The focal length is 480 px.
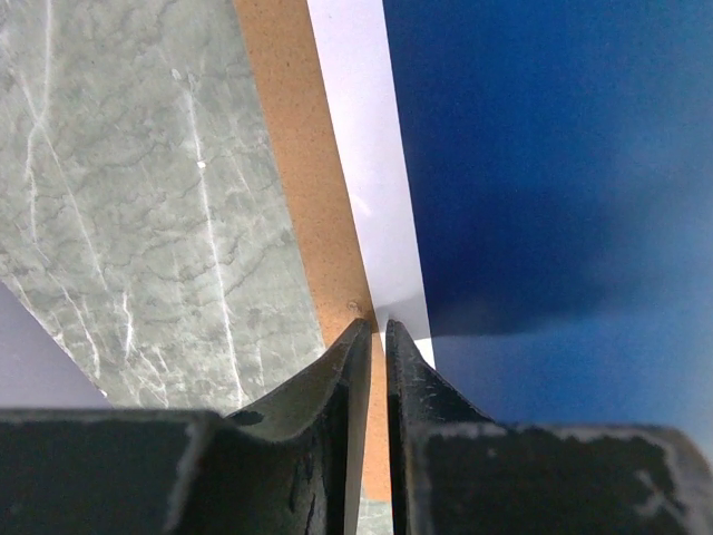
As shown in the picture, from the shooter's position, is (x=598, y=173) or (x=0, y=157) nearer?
(x=598, y=173)

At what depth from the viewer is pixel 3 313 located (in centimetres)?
22.6

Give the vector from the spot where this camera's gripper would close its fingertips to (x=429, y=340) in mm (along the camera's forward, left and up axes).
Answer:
(4, -17, -5)

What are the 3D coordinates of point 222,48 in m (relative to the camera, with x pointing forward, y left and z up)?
(0.122, 0.033, 0.054)

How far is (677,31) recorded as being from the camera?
0.288 ft

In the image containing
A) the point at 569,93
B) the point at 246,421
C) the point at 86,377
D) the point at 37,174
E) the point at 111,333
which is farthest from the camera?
the point at 86,377

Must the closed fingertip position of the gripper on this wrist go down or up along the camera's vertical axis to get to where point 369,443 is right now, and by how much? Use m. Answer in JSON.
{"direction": "down", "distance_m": 0.052}

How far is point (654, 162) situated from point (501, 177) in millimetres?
34

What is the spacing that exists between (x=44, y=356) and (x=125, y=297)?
0.261 feet

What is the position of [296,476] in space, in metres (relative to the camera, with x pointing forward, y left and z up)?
(0.050, 0.006, -0.022)

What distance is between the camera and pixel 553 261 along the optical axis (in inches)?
4.90

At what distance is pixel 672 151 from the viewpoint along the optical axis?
0.329ft

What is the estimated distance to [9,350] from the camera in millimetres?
243

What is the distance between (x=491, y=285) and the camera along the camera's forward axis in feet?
0.441

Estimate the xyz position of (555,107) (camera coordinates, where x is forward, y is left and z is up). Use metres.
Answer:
(0.103, -0.044, 0.035)

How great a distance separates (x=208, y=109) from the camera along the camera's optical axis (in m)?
0.133

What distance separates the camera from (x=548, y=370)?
0.479ft

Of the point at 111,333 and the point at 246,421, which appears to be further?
the point at 111,333

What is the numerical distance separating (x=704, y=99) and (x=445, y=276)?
0.074 m

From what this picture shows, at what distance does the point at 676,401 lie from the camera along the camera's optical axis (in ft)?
0.455

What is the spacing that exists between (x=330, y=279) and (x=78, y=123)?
0.288ft

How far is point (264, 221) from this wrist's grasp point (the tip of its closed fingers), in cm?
4.7

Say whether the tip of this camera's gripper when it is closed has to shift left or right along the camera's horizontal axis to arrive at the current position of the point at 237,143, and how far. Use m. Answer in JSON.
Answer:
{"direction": "left", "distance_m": 0.039}

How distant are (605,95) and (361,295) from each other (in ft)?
0.285

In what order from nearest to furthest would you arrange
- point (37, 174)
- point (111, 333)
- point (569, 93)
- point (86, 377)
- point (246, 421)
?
point (246, 421) < point (569, 93) < point (37, 174) < point (111, 333) < point (86, 377)

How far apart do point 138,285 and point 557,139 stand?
6.05 inches

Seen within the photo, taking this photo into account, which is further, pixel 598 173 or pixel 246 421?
pixel 598 173
